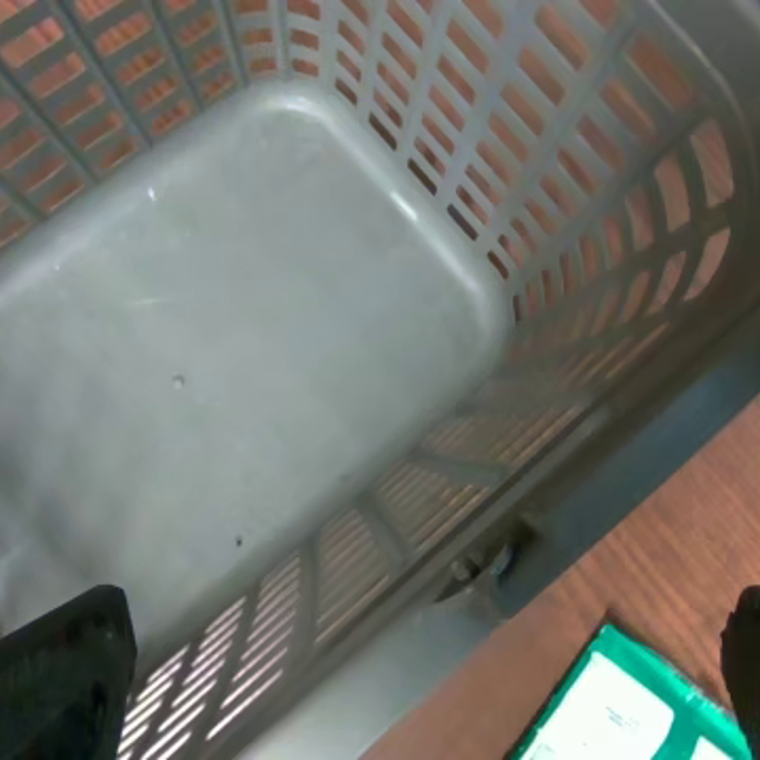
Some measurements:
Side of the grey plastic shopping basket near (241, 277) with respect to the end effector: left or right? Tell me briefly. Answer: Confirmed: left.
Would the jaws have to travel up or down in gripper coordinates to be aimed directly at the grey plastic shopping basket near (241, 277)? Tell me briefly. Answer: Shift down.
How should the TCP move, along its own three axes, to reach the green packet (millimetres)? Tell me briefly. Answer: The green packet is 119mm right, 284mm down and 209mm forward.
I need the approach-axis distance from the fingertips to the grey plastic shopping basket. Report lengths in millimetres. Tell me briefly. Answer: 331mm or so.
